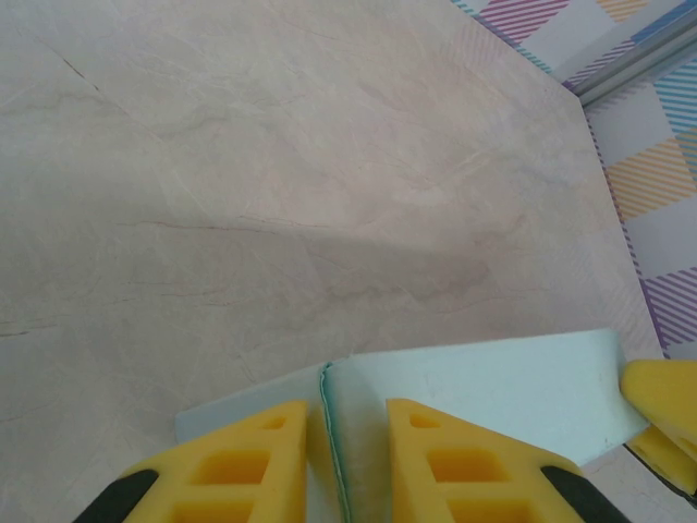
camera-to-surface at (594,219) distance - 49.1 cm
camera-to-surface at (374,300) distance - 24.3 cm
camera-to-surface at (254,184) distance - 22.0 cm
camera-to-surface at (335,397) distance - 9.0 cm
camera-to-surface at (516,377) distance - 12.7 cm
